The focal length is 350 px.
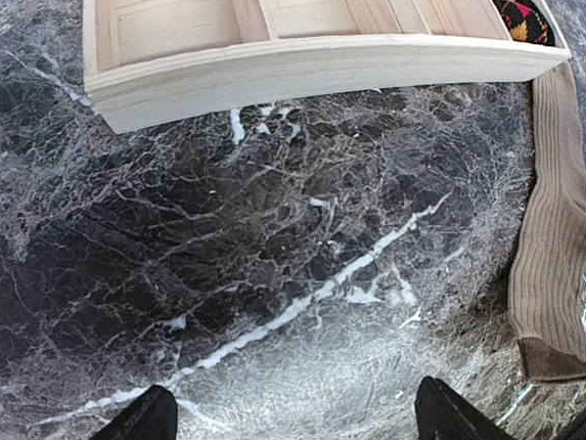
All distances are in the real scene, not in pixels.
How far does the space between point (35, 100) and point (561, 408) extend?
45.6cm

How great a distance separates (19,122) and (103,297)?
11.2 cm

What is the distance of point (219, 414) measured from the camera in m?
0.162

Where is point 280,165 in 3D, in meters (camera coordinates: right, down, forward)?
(-0.006, -0.029, 0.183)

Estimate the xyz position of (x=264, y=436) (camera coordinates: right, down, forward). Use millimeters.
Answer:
(-15, 117, 165)

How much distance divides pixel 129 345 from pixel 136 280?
3.4 centimetres

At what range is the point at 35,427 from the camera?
136 mm

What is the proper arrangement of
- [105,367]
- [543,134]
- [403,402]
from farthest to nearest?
[543,134] > [403,402] > [105,367]

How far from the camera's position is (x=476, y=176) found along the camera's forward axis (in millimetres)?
211

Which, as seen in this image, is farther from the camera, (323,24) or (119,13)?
(323,24)

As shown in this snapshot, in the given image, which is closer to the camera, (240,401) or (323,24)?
(240,401)

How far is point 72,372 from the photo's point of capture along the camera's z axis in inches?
5.78

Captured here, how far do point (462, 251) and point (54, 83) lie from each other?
0.266 metres

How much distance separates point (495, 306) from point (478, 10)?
19.7 centimetres

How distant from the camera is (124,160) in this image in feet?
0.542

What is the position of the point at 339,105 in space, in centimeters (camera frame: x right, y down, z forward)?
(2.7, -6.6, 19.4)

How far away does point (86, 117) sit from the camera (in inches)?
6.38

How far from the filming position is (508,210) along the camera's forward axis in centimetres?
21.5

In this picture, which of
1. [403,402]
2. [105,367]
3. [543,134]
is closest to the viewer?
[105,367]

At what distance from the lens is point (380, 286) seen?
188 millimetres

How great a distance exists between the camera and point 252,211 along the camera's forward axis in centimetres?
17.7

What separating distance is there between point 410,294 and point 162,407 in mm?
150
